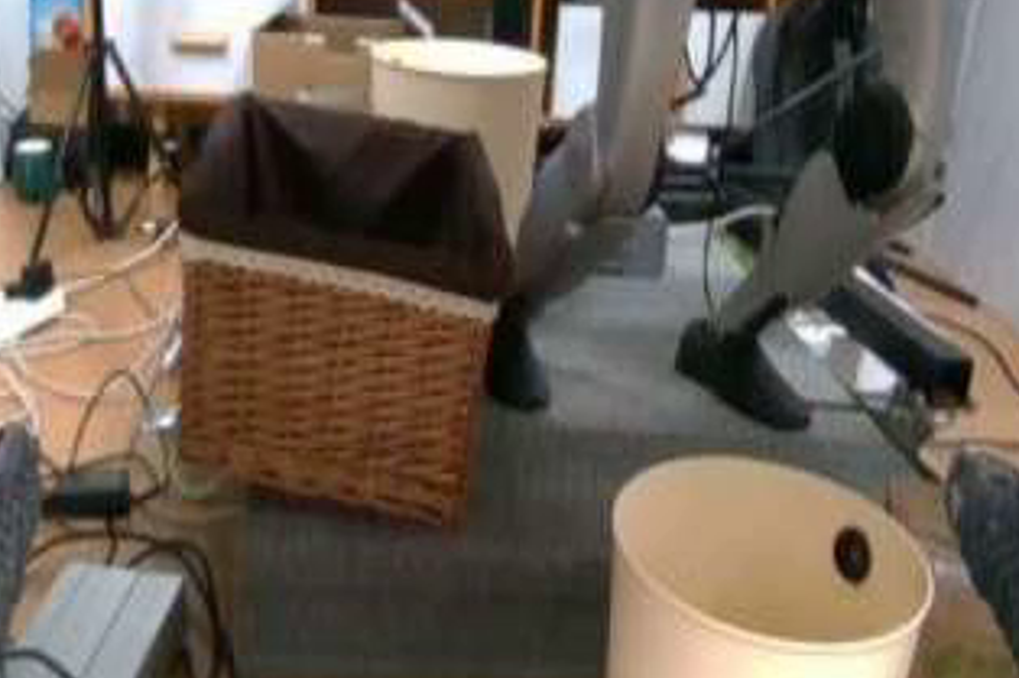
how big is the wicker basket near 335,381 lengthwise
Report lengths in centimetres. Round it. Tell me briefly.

About 29 cm, I think.

